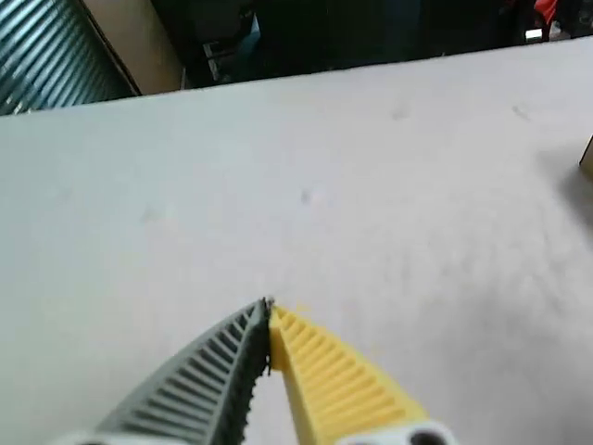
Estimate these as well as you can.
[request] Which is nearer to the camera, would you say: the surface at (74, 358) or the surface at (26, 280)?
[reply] the surface at (74, 358)
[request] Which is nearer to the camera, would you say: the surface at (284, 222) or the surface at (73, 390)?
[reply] the surface at (73, 390)
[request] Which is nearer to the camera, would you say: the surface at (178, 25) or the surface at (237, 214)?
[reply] the surface at (237, 214)
